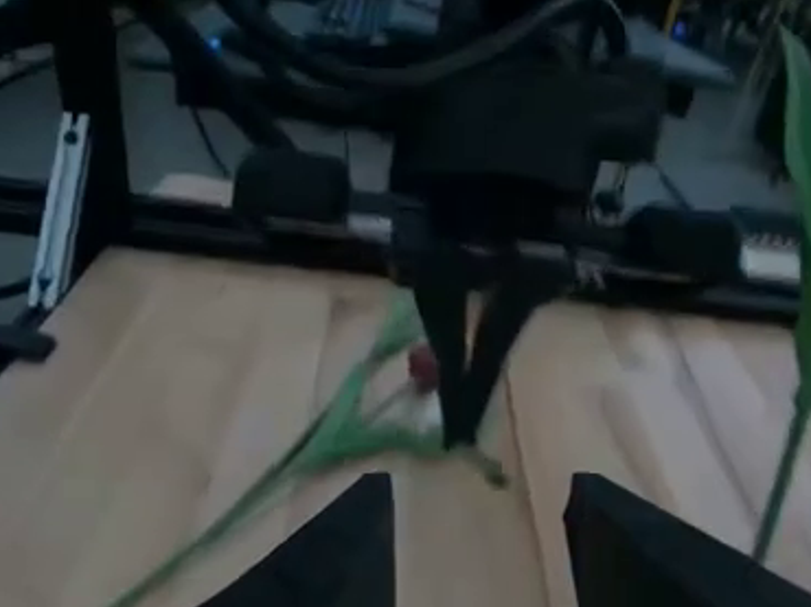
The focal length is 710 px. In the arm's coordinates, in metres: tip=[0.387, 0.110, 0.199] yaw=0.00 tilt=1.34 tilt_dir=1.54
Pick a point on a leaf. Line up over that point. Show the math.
Leaf: at (805, 136)
Spot straight below the gripper: below the image
Gap right in the image ≈ 0.100 m
Gap up in the image ≈ 0.132 m
Image right, in the arm's axes = (cos(yaw), sin(yaw)) = (cos(0.00), sin(0.00)) = (1.000, 0.000)
Image up, in the arm's axes = (-sin(yaw), cos(yaw)) = (0.000, 1.000)
Move = gap right × image right + gap up × image up = 0.100 × (1.000, 0.000) + 0.132 × (0.000, 1.000) = (0.100, 0.132) m
Goal = tip + move = (0.387, 0.110) + (0.100, 0.132) = (0.487, 0.242) m
Distance to move = √(0.100² + 0.132²) = 0.166 m
Lined up before moving (within 0.02 m)? 0.166 ≥ 0.02, so no
